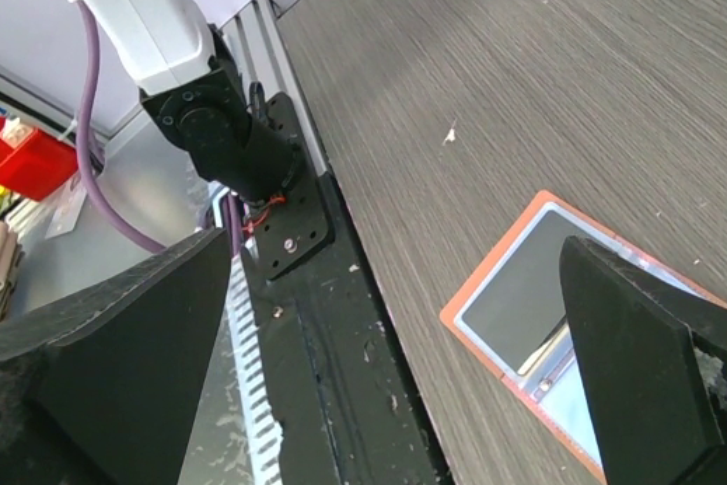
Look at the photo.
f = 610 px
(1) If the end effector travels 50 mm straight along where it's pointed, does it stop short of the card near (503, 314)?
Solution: Yes.
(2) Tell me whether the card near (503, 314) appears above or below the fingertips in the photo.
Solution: Below.
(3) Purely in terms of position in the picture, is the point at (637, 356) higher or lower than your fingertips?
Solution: Lower.
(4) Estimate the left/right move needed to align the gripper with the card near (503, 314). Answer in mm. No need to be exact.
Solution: 62 to the right
